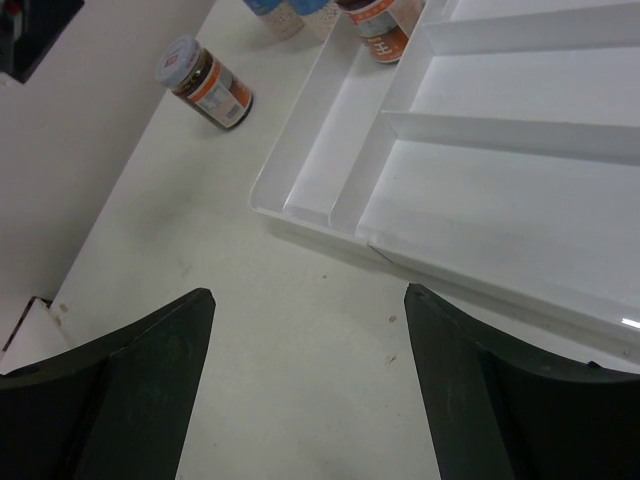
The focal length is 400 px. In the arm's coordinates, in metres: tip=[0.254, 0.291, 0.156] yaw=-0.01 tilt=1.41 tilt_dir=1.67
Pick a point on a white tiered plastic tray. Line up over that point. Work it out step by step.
White tiered plastic tray: pixel (476, 160)
Going straight down, the gripper lands at: (434, 357)
Error right in the image ≈ 0.054 m
Error up in the image ≈ 0.128 m
Image right, in the arm's axes = (cos(yaw), sin(yaw)) = (cos(-0.01), sin(-0.01)) = (1.000, -0.010)
Image up, in the arm's axes = (-sin(yaw), cos(yaw)) = (0.010, 1.000)
Move = error right × image right + error up × image up = 0.054 × (1.000, -0.010) + 0.128 × (0.010, 1.000) = (0.055, 0.127) m
Target = tip + move = (0.254, 0.291) + (0.055, 0.127) = (0.309, 0.418) m
Distance to move = √(0.055² + 0.127²) = 0.138 m
Lined up to begin with (within 0.02 m)? 0.138 ≥ 0.02, so no
